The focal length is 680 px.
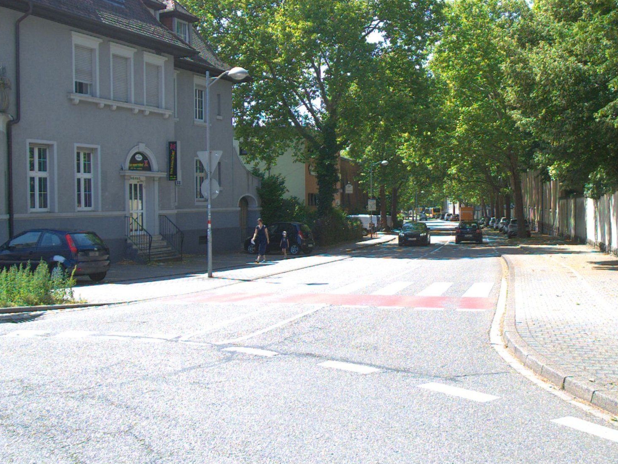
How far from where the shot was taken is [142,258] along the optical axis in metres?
26.3

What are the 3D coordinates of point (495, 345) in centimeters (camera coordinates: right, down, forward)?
(230, 133, 832)

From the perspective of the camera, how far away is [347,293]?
14759 mm

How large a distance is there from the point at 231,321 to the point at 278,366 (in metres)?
3.40

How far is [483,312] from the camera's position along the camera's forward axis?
36.5 ft

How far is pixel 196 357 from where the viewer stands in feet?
26.6

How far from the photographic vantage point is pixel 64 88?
23922mm

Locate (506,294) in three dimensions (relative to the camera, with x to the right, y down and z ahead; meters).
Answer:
(4.07, 1.24, 13.87)

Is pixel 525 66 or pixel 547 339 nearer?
pixel 547 339

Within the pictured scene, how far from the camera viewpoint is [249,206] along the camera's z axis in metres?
37.8

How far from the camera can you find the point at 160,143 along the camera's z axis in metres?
28.3

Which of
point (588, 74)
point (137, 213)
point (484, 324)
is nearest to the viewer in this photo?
point (484, 324)

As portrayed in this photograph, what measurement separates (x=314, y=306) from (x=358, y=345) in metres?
3.96

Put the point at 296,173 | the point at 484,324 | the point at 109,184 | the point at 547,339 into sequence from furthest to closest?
the point at 296,173, the point at 109,184, the point at 484,324, the point at 547,339

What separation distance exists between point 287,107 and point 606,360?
114ft

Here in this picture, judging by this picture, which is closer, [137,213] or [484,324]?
[484,324]

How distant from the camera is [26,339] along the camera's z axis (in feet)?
32.0

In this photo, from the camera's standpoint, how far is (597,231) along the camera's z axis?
103 ft

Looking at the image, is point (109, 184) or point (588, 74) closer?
point (588, 74)

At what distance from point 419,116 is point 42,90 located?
18069mm

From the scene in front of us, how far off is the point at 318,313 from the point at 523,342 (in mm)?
4326

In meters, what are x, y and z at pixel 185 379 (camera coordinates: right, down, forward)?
(-1.23, 1.41, 6.89)

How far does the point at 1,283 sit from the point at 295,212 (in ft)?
102
